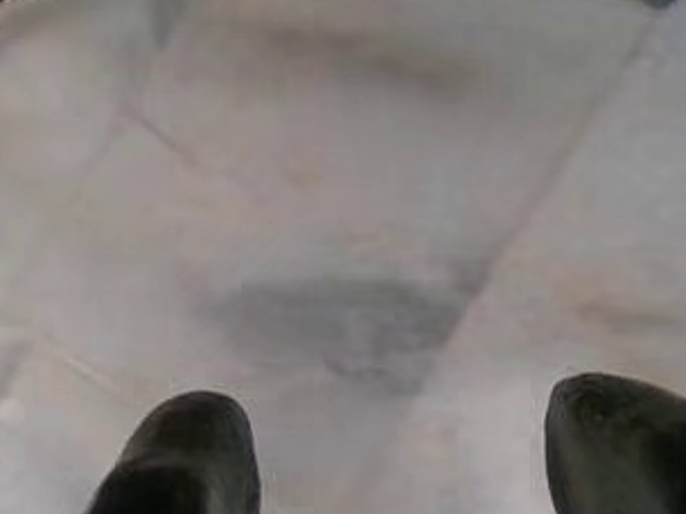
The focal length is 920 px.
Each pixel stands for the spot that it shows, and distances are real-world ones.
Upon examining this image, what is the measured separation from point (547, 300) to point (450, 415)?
108 millimetres

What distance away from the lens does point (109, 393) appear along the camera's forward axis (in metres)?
0.678

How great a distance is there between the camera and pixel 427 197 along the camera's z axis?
26.93 inches

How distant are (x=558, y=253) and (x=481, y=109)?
4.87 inches

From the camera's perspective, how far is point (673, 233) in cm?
66.1

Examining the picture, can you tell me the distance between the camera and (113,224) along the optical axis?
0.710 meters

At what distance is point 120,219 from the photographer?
710 millimetres

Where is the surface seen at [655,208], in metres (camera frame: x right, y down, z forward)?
(0.225, -0.033, 0.667)

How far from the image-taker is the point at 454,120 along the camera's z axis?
0.696 m

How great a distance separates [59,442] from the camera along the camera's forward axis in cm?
67.3

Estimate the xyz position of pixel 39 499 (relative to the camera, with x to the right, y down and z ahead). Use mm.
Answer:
(-228, 183, 665)

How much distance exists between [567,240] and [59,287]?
15.23 inches

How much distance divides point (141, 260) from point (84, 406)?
4.71 inches

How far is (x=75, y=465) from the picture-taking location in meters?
0.668

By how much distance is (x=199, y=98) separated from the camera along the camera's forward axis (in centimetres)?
72.6

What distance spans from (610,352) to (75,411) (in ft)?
1.297

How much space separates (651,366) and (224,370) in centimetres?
30.5

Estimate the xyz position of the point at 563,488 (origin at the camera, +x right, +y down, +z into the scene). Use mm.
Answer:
(25, 27, 104)
